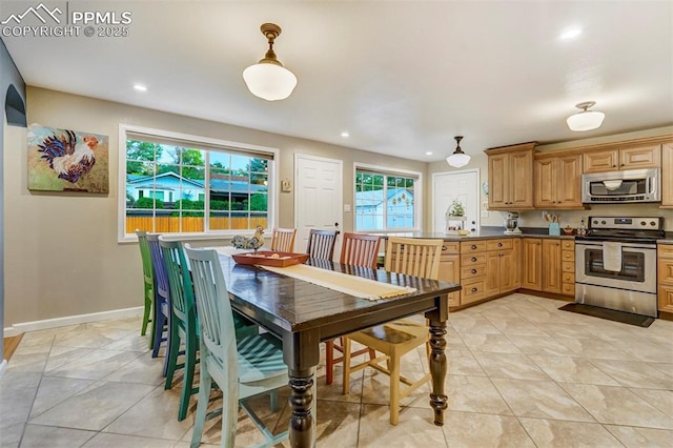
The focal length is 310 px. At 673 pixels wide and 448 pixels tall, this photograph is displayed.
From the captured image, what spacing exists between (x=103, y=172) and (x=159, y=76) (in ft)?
4.32

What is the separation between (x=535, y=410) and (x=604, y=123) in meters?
4.02

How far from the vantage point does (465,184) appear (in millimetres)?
6211

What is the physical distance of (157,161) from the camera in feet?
12.3

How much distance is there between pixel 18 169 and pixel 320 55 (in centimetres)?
306

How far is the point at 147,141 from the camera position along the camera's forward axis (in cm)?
365

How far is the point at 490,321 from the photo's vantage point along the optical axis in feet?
11.3

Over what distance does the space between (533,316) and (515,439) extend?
8.20 ft

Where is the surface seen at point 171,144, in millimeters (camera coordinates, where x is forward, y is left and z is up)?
(3805, 2029, 979)

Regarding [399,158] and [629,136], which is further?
[399,158]

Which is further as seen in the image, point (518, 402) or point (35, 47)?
point (35, 47)

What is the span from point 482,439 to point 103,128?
4268mm

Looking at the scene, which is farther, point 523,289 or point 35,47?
point 523,289

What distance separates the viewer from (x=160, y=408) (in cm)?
183

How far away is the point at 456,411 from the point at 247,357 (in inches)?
50.1

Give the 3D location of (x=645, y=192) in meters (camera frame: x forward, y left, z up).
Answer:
(3.92, -3.92, 0.39)

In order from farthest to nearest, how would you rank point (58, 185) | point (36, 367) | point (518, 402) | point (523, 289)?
point (523, 289) → point (58, 185) → point (36, 367) → point (518, 402)

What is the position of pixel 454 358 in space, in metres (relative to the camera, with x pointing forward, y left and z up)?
(2.52, -0.97, -1.10)

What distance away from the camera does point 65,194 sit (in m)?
3.15

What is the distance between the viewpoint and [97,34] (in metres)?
2.15

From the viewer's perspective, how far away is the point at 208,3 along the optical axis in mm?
1840

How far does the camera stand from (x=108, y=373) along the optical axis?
2.21 m

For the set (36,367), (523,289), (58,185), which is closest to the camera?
(36,367)
